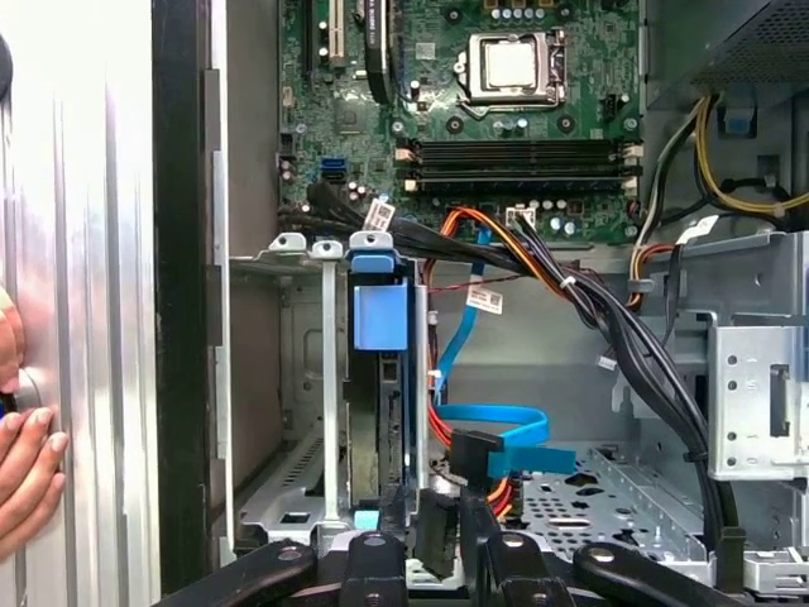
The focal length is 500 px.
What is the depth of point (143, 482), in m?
0.372
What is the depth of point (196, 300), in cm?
18.9
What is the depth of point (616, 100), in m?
0.329
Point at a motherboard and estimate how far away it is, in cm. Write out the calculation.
Position in the image: (427, 106)
Edges: (281, 122), (640, 122)
Size in pixels = 640 − 281 = 359 px
Actual size ≈ 24.3 cm
Distance from the camera = focal length × actual size ÷ size in pixels = 500 × 24.3 ÷ 359 = 33.8 cm
